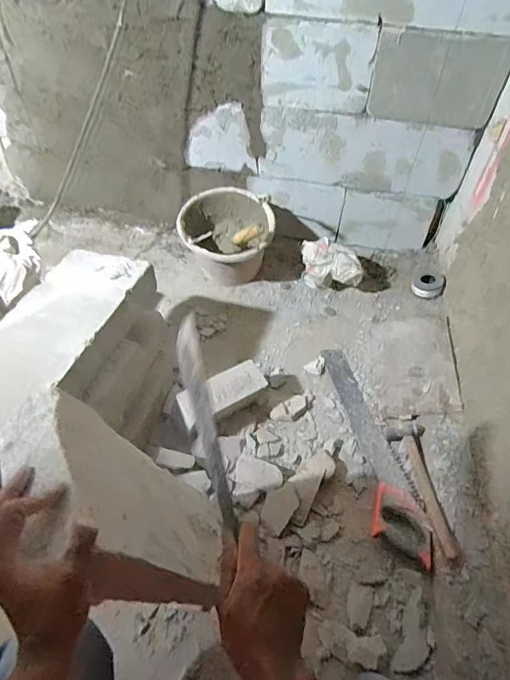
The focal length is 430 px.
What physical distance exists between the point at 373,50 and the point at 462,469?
97.9cm

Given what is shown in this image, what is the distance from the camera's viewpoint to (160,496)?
58.6 centimetres

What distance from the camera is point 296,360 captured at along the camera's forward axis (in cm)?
116.0

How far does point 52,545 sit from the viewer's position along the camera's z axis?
1.204 feet

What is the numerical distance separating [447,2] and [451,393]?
2.832 feet

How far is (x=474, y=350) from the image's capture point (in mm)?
977

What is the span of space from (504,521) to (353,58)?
1.065 m

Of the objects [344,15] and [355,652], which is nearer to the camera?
[355,652]

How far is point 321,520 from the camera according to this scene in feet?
2.873

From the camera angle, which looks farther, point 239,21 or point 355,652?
point 239,21

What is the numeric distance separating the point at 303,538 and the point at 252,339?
1.765 feet

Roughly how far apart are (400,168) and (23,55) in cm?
109.7

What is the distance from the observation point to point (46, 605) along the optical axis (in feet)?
1.123

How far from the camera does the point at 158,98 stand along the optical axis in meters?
1.203

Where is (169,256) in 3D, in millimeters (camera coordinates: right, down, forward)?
(-281, -275, 1425)

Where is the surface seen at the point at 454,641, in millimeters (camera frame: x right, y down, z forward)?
(338, 511, 731)

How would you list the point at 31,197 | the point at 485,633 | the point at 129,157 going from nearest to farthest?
the point at 485,633 → the point at 129,157 → the point at 31,197

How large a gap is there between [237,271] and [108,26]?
0.705m

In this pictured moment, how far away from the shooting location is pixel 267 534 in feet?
2.769

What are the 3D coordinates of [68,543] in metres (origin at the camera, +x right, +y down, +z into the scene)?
(-0.153, 0.167, 0.355)

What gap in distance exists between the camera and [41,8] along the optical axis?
43.28 inches

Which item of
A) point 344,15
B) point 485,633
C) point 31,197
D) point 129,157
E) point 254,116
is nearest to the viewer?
point 485,633

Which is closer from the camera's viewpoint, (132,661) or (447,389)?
(132,661)
